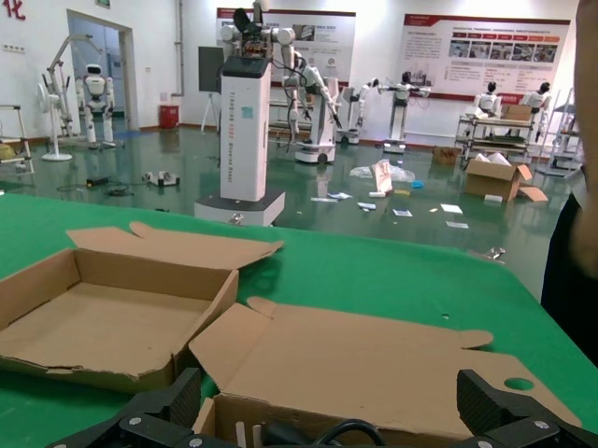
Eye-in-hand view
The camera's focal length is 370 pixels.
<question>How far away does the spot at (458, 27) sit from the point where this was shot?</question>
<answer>About 600.9 centimeters.</answer>
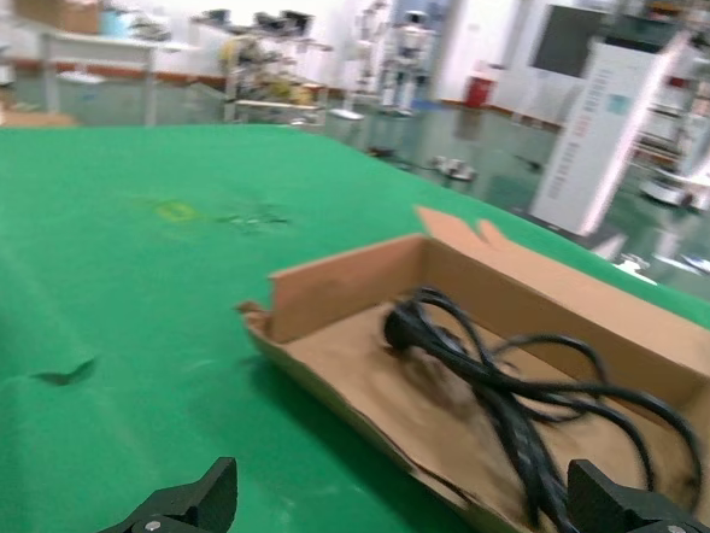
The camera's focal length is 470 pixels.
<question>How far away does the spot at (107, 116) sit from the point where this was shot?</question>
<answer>About 370.8 centimeters.</answer>
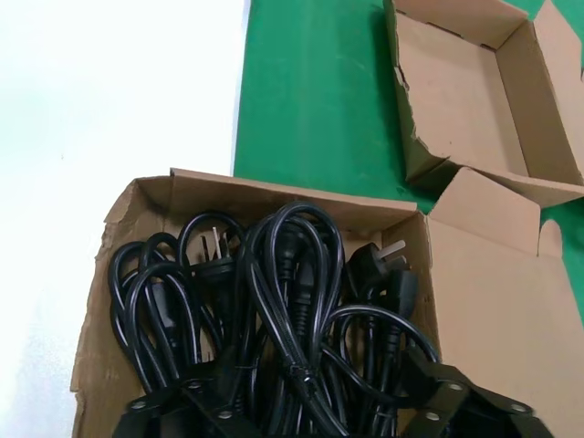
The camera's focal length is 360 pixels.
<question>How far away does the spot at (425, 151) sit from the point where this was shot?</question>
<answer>About 30.4 centimeters.</answer>
